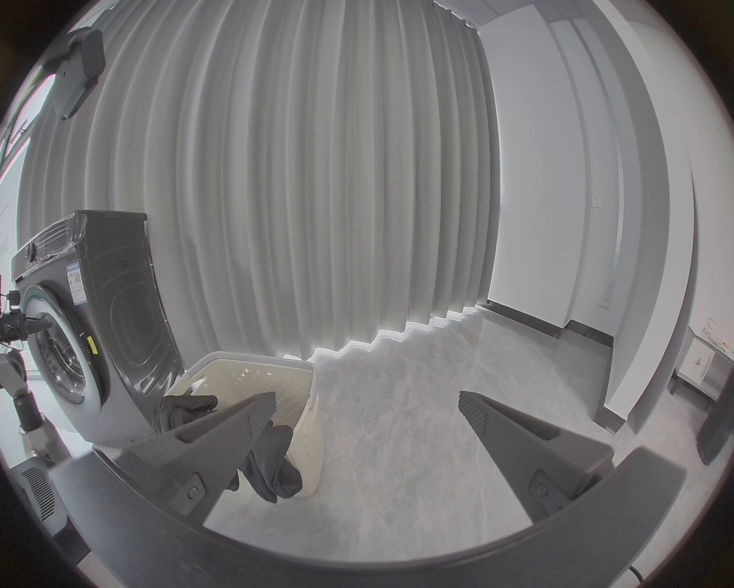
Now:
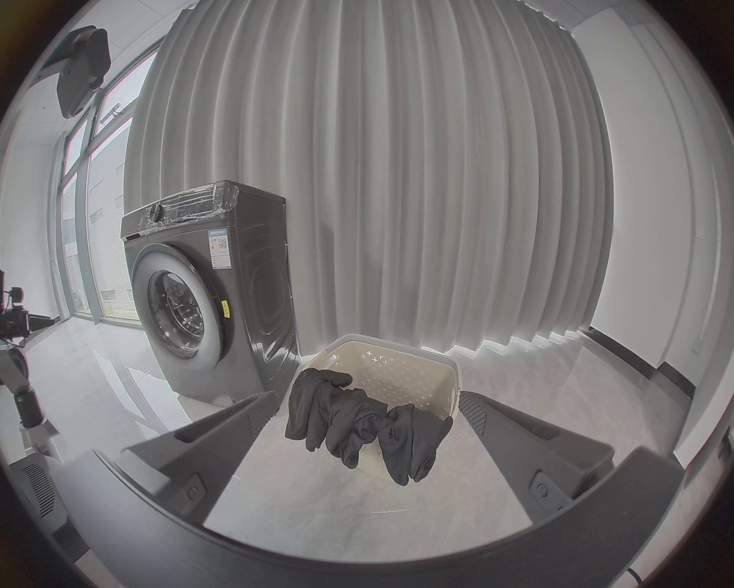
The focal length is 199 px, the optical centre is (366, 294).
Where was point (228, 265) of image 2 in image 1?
[85, 300]
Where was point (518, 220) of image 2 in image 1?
[394, 210]
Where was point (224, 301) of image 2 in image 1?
[89, 337]
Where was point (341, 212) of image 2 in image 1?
[203, 222]
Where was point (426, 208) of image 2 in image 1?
[290, 207]
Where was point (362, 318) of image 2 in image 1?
[246, 330]
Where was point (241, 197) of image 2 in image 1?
[90, 226]
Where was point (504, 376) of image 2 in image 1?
[401, 363]
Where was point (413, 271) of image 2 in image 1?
[286, 275]
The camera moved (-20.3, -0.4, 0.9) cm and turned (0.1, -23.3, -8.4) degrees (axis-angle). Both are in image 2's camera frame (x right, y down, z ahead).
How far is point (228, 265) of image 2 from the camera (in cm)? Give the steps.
In image 1: (85, 300)
Lens distortion: too large to triangulate
Depth: about 47.7 cm
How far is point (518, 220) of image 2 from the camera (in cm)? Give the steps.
In image 1: (394, 210)
Lens distortion: too large to triangulate
Depth: about 88.9 cm
